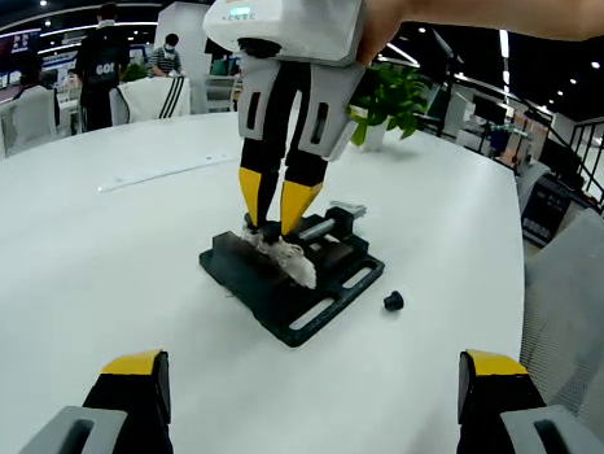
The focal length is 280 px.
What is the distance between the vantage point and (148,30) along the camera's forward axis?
12.403 ft

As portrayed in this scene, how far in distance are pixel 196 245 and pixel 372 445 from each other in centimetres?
25.2

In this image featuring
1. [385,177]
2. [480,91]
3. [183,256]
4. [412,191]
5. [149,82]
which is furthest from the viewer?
[480,91]

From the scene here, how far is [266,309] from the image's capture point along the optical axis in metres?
0.196

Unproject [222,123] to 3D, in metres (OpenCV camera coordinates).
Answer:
(-0.283, -0.366, 0.896)

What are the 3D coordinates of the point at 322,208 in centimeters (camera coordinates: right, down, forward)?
(3.0, -2.8, 40.6)

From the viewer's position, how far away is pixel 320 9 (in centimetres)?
9.2

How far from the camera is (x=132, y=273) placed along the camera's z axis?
0.750 ft

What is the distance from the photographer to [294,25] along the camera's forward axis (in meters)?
0.091

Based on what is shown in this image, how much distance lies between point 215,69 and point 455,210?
4.090 m

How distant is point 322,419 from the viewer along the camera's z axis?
143 mm

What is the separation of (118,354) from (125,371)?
0.111m

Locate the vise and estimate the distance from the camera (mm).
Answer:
(325,298), 242 mm

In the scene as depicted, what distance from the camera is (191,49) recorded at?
3873 millimetres

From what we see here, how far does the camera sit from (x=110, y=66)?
1.495 metres

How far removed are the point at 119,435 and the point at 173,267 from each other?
0.214 metres

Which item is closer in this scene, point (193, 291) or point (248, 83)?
point (248, 83)

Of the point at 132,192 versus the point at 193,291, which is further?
the point at 132,192
